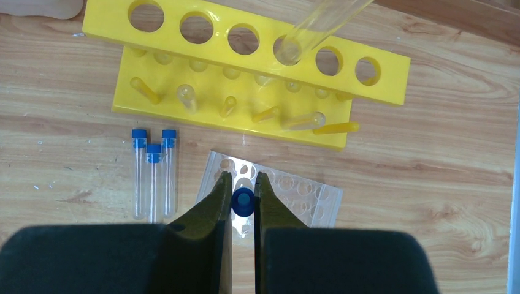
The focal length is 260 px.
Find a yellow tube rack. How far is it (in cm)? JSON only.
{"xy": [213, 61], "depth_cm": 17.5}
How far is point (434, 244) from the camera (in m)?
0.316
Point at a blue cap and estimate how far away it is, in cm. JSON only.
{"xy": [243, 198], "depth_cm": 12.3}
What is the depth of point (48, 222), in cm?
23.4
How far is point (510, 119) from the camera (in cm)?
34.0
